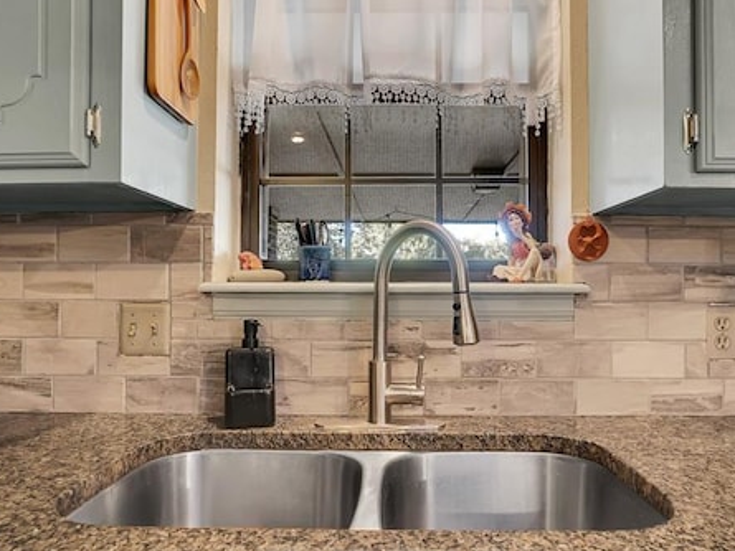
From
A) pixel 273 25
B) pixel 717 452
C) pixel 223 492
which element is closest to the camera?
pixel 717 452

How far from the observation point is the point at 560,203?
1393mm

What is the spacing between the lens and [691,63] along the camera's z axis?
3.27ft

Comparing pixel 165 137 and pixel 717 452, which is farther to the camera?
pixel 165 137

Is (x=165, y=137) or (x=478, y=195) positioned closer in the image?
(x=165, y=137)

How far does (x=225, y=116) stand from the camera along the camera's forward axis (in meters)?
1.42

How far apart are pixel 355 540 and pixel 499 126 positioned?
1.15 metres

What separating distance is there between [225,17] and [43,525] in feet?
3.63

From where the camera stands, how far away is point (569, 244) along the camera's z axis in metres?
1.32

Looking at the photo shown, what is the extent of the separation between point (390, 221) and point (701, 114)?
0.74 metres

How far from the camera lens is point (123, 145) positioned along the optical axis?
1048 mm

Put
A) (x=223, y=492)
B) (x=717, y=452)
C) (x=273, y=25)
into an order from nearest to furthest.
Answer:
(x=717, y=452), (x=223, y=492), (x=273, y=25)

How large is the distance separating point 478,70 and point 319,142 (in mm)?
431

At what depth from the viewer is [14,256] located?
4.49 feet

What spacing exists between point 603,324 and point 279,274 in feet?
2.31

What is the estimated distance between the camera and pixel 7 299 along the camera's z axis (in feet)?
4.48

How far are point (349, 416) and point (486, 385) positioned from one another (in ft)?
0.97

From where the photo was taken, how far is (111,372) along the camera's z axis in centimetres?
135

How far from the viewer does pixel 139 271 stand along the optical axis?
1.35 m

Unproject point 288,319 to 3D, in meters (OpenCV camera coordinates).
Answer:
(-0.17, 0.09, 1.33)

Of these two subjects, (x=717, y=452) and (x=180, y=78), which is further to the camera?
(x=180, y=78)

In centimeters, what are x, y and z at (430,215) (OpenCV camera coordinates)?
(16, -15, 154)

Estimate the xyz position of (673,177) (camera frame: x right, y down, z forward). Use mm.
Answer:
(496, -159, 991)
